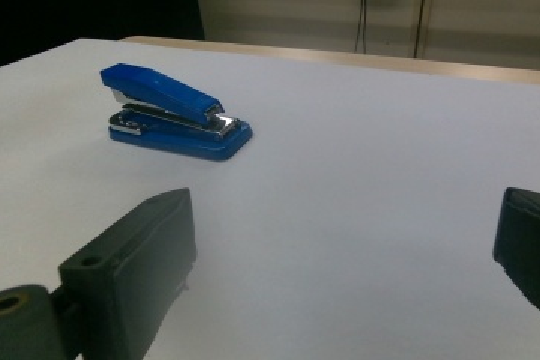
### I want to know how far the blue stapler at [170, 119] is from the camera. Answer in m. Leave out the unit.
0.274

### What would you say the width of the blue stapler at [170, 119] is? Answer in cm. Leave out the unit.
5.7

